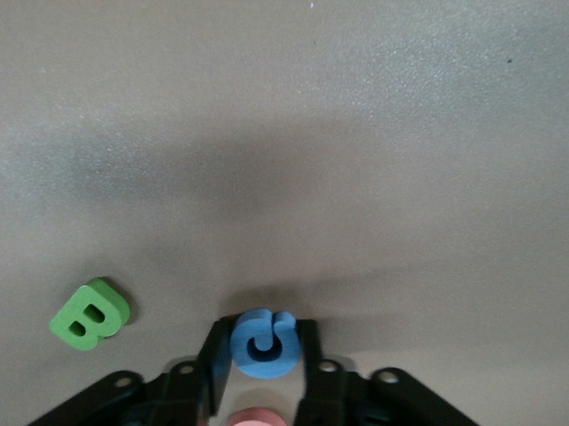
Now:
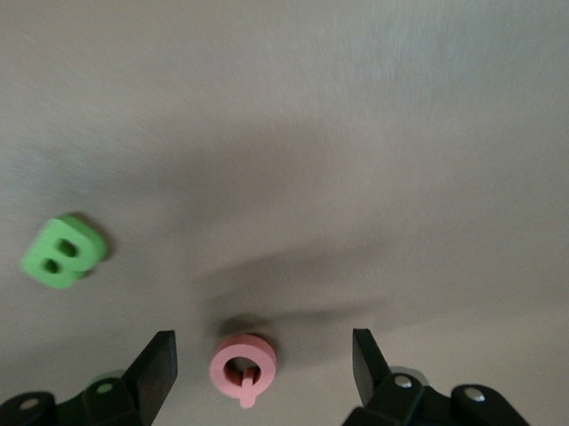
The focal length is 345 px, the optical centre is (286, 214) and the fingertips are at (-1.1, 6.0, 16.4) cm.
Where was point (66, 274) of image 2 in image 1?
[92, 338]
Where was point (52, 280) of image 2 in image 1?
[78, 341]
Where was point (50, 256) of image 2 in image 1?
[78, 319]
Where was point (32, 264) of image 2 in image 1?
[60, 326]
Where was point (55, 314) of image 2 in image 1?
[77, 371]
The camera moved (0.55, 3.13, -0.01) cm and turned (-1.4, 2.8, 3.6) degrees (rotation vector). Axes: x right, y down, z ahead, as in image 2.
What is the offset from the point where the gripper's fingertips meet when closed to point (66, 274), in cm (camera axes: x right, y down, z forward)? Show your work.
Match in image 1: (92, 338)
Lens distortion: small
Corrected for the turn = (92, 338) rotated by (1.4, -2.8, -3.6) degrees = (79, 345)
Parallax in y = 345 - 274 = 71 px
Pixels from centre = 345 - 214 = 131 px
Depth = (focal length * move down - pixels from centre * move ahead) / parallax = (345 * 3.13 - 131 * (-0.01)) / 71 = (1079.85 - (-1.31)) / 71 = 1081.16 / 71 = 15.2 cm
Right of the camera = (x - centre x) * depth / focal length = (66 - 286) * 15.2 / 345 = -9.7 cm
Down from the camera = (y - centre y) * depth / focal length = (274 - 214) * 15.2 / 345 = 2.6 cm
Offset = (right, down, depth) - fingertips = (-9.7, 2.6, 15.2) - (-1.1, 6.0, 16.4) = (-8.6, -3.4, -1.2) cm
If I closed now, would that point be between the fingertips? no
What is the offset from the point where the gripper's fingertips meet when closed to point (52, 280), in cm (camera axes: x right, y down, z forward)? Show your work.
Match in image 1: (78, 341)
Lens distortion: small
Corrected for the turn = (78, 341) rotated by (1.4, -2.8, -3.6) degrees = (65, 349)
Parallax in y = 349 - 280 = 69 px
Pixels from centre = 349 - 214 = 135 px
Depth = (focal length * move down - pixels from centre * move ahead) / parallax = (345 * 3.13 - 135 * (-0.01)) / 69 = (1079.85 - (-1.35)) / 69 = 1081.2 / 69 = 15.7 cm
Right of the camera ≈ -10.8 cm
Down from the camera ≈ 3.0 cm
Offset = (right, down, depth) - fingertips = (-10.8, 3.0, 15.7) - (-1.1, 6.0, 16.4) = (-9.7, -3.0, -0.7) cm
If I closed now, would that point be between the fingertips? no
